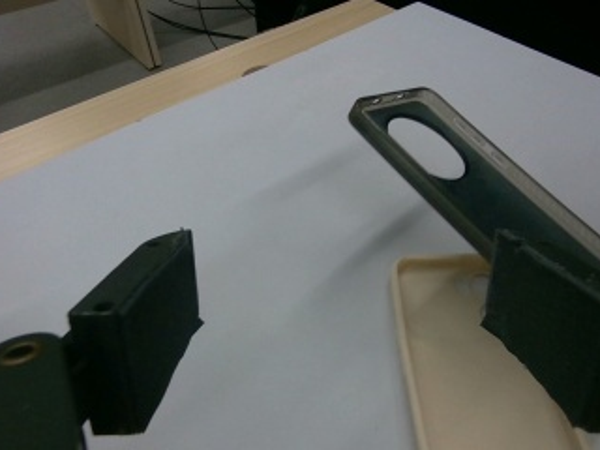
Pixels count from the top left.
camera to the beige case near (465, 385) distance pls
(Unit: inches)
Estimated at 8.7 inches.
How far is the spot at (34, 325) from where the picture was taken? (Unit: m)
The spot at (34, 325) sits about 0.244 meters away.
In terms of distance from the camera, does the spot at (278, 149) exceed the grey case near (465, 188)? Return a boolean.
true
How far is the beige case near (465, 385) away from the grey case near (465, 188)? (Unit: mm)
I'd say 108 millimeters.
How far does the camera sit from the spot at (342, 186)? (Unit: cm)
The spot at (342, 186) sits about 31.9 centimeters away.
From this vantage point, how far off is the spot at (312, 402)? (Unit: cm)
Around 21.6 centimeters.
